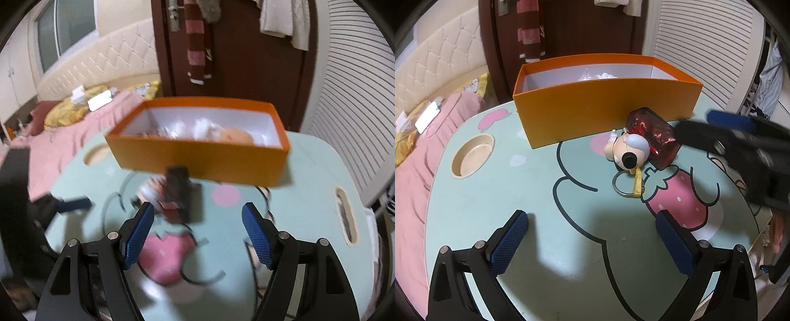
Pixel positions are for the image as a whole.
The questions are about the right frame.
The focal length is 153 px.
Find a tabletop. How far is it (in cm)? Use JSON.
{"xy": [493, 210], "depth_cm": 11.4}
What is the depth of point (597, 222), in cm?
11.2
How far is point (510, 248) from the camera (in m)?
0.076
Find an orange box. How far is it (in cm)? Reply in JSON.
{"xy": [607, 108], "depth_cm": 14.8}
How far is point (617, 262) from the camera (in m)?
0.093
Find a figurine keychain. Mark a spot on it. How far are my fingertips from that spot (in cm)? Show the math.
Where the fingertips would meet: at (592, 207), depth ≈ 13.1 cm
Figurine keychain: at (627, 153), depth ≈ 11.7 cm
Ahead = object depth - fingertip depth = 11.7 - 13.1 = -1.4 cm
Right of the fingertips ≈ 2.7 cm
Down from the fingertips ≈ -4.6 cm
Distance = sqrt(ahead^2 + right^2 + down^2) = sqrt((-1.4)^2 + 2.7^2 + (-4.6)^2) = 5.5 cm
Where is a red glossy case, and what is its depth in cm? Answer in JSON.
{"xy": [654, 138], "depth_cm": 12.4}
